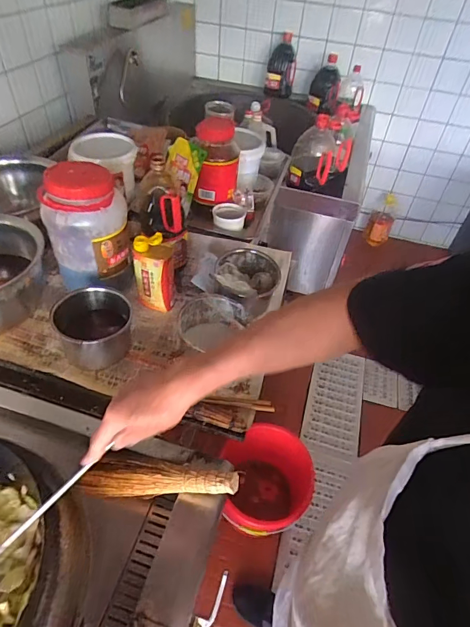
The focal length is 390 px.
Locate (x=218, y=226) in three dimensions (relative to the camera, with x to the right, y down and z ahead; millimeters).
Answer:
(-47, -248, 1111)

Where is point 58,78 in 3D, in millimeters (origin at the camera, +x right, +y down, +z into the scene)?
(-809, -1080, 1779)

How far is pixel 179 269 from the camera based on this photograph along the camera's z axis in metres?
1.055

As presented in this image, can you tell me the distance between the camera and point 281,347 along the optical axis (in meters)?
0.465

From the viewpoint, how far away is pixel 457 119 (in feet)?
7.501

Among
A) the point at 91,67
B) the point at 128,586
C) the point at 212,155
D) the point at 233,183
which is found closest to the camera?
the point at 128,586

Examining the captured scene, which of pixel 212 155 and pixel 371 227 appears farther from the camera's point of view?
pixel 371 227

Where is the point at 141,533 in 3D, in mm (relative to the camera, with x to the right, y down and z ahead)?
(-173, 408, 717)

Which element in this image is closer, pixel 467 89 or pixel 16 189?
pixel 16 189

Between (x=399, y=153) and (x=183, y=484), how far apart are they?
259.0 cm

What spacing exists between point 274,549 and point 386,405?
0.874 metres

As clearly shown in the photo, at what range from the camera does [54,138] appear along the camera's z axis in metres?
1.585

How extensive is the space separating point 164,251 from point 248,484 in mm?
958

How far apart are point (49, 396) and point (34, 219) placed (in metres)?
0.446

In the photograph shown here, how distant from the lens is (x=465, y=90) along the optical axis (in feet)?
7.110

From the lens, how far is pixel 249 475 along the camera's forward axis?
139.0 cm

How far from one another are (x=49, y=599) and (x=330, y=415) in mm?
1388

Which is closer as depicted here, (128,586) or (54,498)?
(54,498)

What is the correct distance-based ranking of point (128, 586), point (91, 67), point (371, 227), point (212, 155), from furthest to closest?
1. point (371, 227)
2. point (91, 67)
3. point (212, 155)
4. point (128, 586)

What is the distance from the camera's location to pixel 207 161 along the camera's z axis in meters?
1.097

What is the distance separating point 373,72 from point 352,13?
35.1 centimetres

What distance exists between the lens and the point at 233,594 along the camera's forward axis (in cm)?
123.7

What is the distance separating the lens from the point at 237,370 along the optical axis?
472mm
